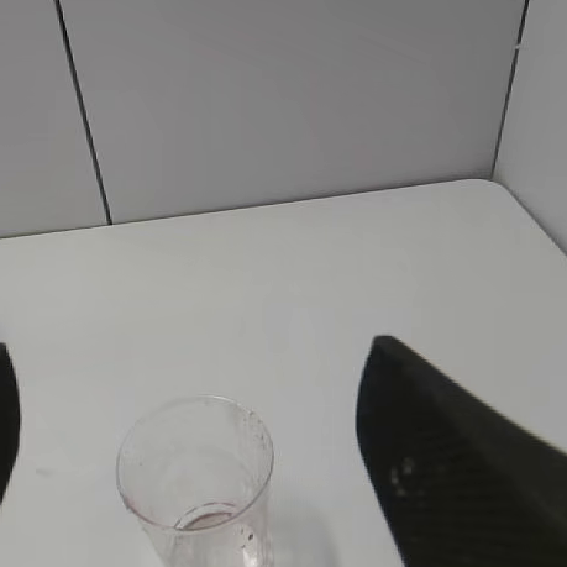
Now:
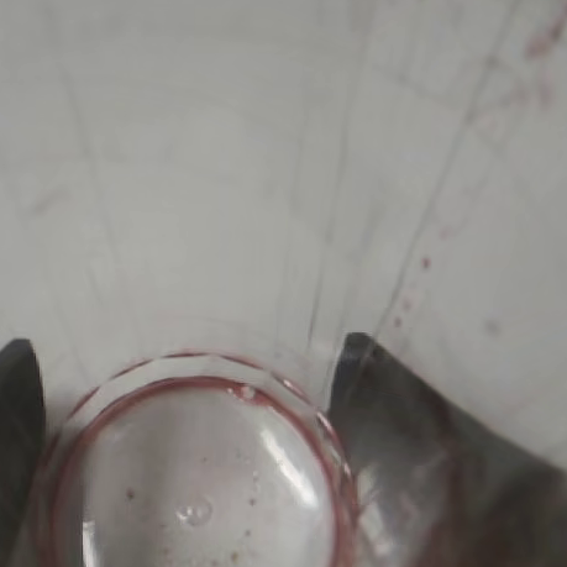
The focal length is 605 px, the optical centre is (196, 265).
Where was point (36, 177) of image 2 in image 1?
[144, 406]
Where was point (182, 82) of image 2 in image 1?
[194, 357]
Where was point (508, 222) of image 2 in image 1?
[317, 403]
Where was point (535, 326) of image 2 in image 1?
[323, 440]
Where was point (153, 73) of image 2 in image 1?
[182, 354]
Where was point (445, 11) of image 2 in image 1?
[298, 310]
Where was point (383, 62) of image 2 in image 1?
[273, 338]
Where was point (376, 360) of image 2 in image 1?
on the gripper
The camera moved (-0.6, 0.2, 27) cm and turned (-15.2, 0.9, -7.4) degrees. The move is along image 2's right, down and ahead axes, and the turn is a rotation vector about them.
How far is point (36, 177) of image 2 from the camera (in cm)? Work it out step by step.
Same point in image 1: (144, 406)
Lens distortion: small
With the camera's turn undone = (144, 406) rotated by (15.2, -0.9, 7.4) degrees = (129, 235)
Disparity in x = 129 - 36 = 93 px
Pixels from centre = 129 - 196 = -67 px
Depth = (focal length * move right - pixels from centre * move ahead) / disparity = (605 * (-0.6) - (-67) * 27) / 93 = (-363 - (-1809)) / 93 = 1446 / 93 = 15.5 cm
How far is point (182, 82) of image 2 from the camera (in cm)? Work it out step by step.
Same point in image 1: (194, 357)
Lens distortion: small
With the camera's turn undone = (194, 357) rotated by (15.2, -0.9, 7.4) degrees = (183, 194)
Disparity in y = 194 - 82 = 112 px
Pixels from centre = 194 - 265 = -71 px
Depth = (focal length * move down - pixels from centre * move ahead) / disparity = (605 * 0.2 - (-71) * 27) / 112 = (121 - (-1917)) / 112 = 2038 / 112 = 18.2 cm
